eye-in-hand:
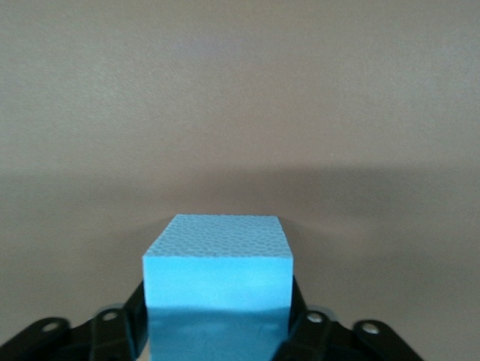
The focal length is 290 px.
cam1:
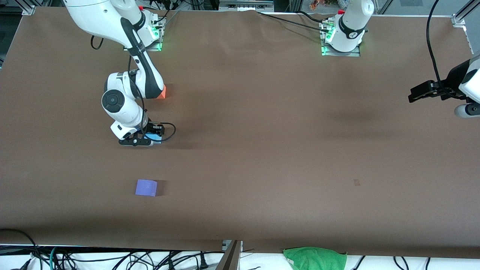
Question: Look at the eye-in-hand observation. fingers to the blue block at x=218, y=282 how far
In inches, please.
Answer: 2.0

